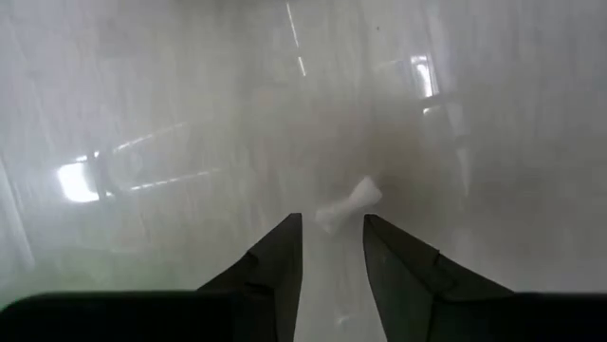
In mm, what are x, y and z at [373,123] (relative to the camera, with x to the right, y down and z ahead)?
(24, -18, 109)

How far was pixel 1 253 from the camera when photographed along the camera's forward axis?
0.155 m

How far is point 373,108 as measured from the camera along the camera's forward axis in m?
0.108

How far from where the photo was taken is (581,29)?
0.092 meters

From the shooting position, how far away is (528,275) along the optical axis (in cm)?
10.4

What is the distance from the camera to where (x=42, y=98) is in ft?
0.453

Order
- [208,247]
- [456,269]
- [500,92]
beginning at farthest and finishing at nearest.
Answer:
1. [208,247]
2. [500,92]
3. [456,269]

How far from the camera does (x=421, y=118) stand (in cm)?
10.5

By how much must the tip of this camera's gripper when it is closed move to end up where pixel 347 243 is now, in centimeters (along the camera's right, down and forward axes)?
(0.6, 0.7, 0.7)

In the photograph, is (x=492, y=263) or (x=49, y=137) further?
(x=49, y=137)

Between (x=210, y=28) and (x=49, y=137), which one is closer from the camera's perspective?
(x=210, y=28)

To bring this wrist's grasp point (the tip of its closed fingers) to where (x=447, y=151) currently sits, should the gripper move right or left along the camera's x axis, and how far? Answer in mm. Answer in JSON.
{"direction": "right", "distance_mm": 38}

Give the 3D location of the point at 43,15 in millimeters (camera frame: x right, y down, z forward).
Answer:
(-115, -69, 133)

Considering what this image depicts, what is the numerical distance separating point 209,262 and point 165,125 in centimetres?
6.0

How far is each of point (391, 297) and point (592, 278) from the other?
75 millimetres

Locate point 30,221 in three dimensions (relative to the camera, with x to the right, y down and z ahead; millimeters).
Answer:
(-135, 24, 149)

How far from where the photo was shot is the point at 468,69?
0.100 m

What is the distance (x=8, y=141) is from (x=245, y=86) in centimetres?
12.4

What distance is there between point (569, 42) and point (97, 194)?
0.617ft

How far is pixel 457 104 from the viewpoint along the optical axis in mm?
102

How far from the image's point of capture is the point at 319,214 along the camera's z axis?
117 millimetres

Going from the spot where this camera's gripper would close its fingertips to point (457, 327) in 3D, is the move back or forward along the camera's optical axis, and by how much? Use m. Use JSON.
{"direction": "back", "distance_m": 0.057}

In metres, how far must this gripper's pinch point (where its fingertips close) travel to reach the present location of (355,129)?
0.036

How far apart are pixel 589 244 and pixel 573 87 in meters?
0.051

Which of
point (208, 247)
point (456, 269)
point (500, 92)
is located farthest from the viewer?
point (208, 247)

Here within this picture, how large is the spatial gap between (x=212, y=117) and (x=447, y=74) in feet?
0.285

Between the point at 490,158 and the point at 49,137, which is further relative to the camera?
the point at 49,137
